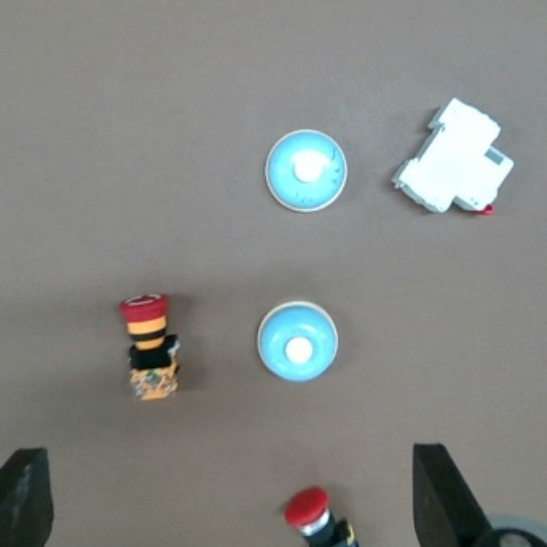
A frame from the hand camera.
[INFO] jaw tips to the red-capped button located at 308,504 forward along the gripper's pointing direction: 0.302 metres.
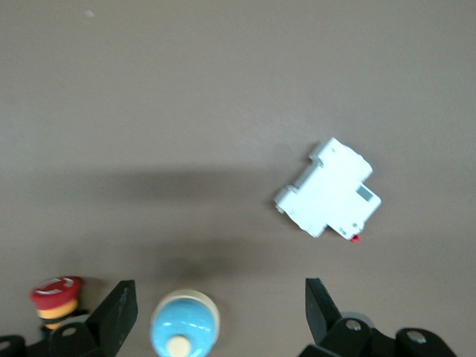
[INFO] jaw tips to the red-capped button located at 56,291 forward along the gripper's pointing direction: 0.087 metres.
